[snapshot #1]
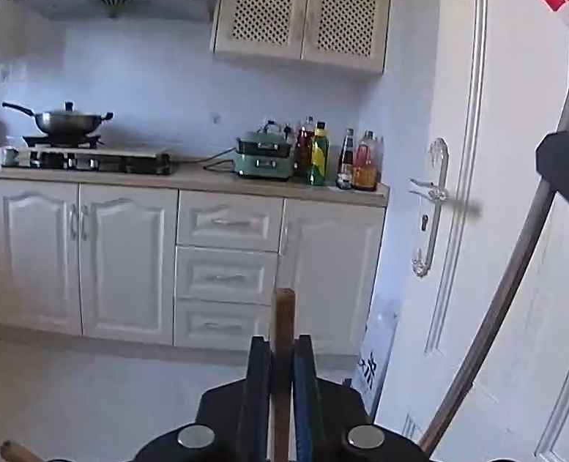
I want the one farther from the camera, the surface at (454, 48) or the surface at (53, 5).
surface at (53, 5)
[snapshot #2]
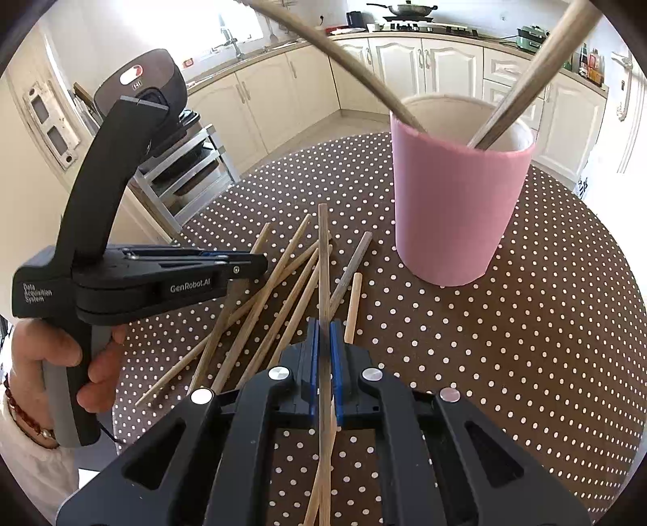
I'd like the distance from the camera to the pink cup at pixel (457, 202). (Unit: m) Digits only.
0.11
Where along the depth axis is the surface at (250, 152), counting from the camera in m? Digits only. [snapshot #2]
1.45
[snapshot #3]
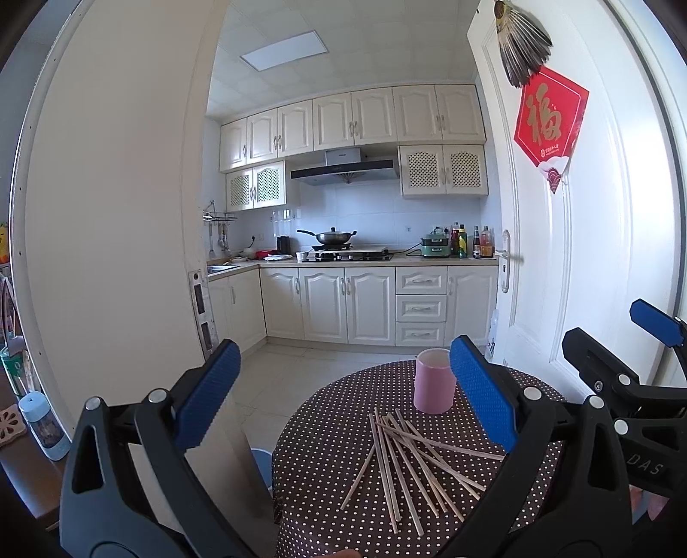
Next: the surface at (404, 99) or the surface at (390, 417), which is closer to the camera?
surface at (390, 417)
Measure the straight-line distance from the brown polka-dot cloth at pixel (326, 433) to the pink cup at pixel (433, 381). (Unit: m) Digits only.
0.20
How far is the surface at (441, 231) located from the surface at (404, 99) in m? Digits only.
1.18
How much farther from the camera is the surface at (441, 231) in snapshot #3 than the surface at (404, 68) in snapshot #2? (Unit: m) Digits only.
0.99
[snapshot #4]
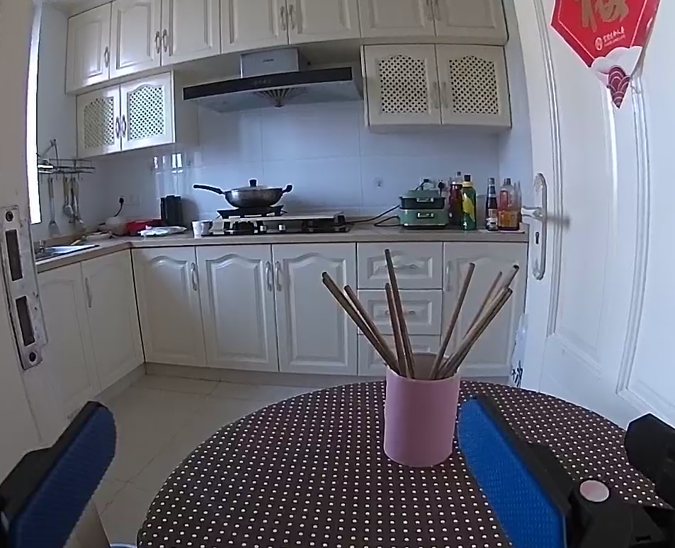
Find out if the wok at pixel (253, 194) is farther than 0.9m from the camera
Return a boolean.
True
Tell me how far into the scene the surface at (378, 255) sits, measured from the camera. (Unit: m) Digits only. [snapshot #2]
0.20
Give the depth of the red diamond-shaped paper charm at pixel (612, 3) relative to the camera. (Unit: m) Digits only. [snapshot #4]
0.51
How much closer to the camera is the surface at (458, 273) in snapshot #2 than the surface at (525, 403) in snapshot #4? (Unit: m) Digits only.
0.39
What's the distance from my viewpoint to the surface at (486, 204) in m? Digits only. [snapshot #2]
0.11
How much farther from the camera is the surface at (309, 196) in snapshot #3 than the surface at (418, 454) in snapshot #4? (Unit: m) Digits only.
2.10
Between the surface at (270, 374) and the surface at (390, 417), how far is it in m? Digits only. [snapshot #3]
1.55
